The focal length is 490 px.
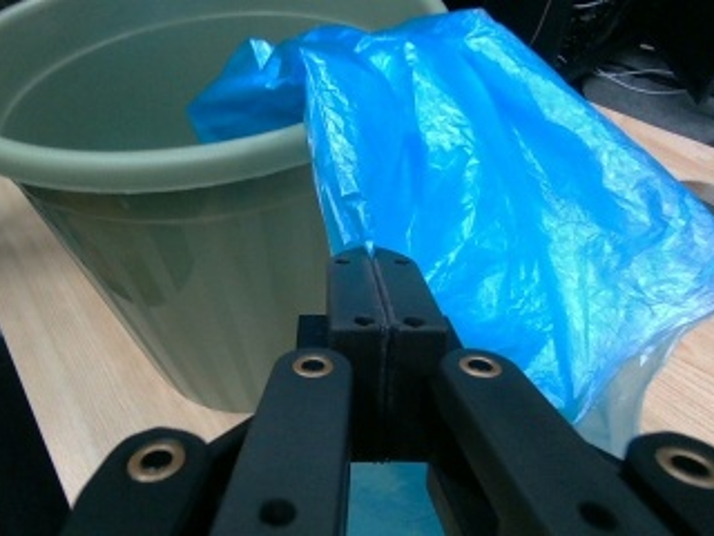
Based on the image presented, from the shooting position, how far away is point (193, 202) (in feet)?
0.492

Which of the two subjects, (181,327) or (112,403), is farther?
(112,403)

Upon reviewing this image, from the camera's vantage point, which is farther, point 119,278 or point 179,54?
point 179,54

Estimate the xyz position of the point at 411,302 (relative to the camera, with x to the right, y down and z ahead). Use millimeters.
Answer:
(9, 6, 86)

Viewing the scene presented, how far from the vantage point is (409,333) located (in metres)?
0.077

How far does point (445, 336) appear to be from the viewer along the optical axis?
3.07 inches

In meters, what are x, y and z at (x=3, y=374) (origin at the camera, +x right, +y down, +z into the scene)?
(-0.286, 0.086, 0.368)

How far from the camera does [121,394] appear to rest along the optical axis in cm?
29.6

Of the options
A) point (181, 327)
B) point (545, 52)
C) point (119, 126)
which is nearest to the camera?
point (181, 327)

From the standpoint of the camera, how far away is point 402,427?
81 millimetres

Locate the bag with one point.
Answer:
[516, 211]

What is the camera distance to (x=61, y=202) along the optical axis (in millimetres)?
151

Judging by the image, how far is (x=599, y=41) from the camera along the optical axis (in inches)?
70.98

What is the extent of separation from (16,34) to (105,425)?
0.215m

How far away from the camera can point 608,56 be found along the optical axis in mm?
1889

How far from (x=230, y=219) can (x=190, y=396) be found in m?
0.163

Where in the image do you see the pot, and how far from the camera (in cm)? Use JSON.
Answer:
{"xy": [148, 157], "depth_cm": 13.1}

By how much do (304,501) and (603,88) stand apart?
83.46 inches

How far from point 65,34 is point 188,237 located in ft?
0.522
